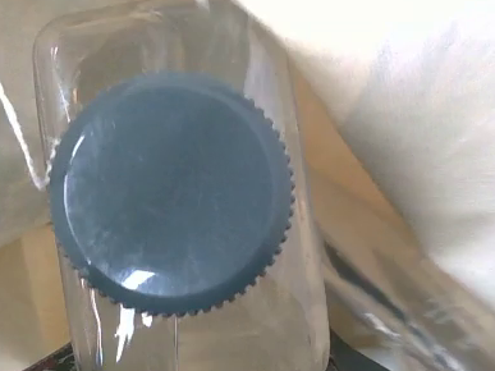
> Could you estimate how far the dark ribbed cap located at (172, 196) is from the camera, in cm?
6.8
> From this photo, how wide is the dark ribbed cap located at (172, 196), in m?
0.033
